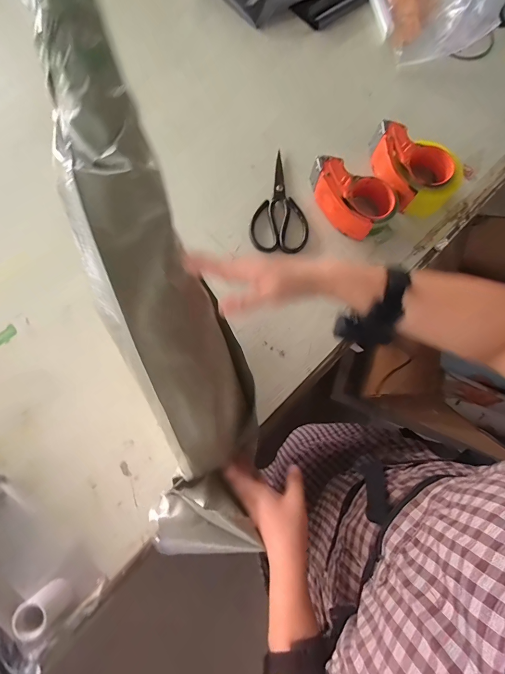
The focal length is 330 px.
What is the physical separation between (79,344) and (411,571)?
523mm

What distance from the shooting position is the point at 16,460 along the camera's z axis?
19.02 inches

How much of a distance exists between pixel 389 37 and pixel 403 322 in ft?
2.48

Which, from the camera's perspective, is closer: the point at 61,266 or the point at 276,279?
the point at 276,279

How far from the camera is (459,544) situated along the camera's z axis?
23.9 cm

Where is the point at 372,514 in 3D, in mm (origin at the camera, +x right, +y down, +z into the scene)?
(146, 215, 400)

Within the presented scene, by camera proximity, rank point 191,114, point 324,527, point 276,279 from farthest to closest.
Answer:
point 191,114, point 324,527, point 276,279

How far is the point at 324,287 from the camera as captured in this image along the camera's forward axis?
1.217ft

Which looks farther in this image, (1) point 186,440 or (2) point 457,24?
(2) point 457,24

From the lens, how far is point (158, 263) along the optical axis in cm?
38.4

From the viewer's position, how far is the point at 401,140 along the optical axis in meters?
0.59

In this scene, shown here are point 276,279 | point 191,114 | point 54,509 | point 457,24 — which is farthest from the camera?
point 457,24

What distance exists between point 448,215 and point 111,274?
24.24 inches

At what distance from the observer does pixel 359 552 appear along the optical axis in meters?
0.39

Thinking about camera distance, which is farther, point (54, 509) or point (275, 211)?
point (275, 211)

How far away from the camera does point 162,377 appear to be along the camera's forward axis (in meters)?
0.39

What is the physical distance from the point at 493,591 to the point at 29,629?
1.595ft

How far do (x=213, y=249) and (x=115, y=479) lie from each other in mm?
401

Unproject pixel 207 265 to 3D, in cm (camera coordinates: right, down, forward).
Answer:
(-7.9, -12.4, 57.3)

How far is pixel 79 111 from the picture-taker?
372mm

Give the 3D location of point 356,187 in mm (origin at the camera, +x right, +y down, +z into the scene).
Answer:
(188, -271, 598)

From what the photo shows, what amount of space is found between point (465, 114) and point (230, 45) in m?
0.57

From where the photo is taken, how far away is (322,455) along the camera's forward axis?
71.0 centimetres
